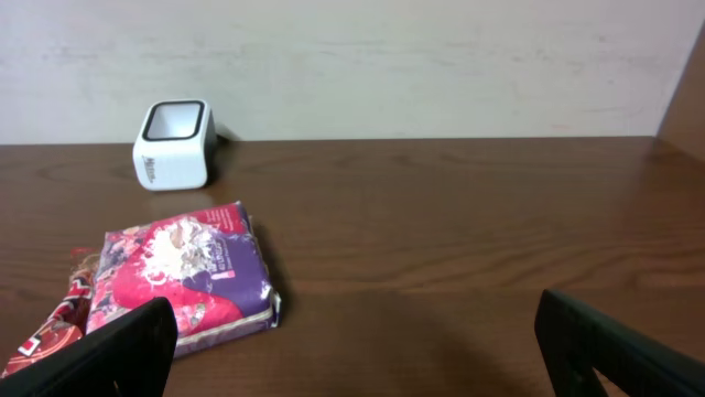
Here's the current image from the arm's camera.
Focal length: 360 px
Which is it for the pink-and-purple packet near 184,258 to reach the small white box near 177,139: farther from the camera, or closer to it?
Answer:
Farther.
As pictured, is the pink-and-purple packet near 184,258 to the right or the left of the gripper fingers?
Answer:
Left.
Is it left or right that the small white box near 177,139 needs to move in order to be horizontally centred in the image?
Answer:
Right.
